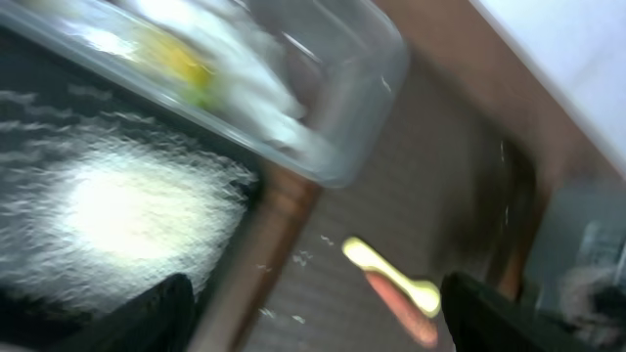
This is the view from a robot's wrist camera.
To set a cup down right next to the spoon near (421, 289), which side of the image should it go on, left or right?
A: right
B: left
A: right
If someone looks at this photo as it is, which side, left or right, should they search for the black tray near (35, 71)?
A: right
B: left
B: left
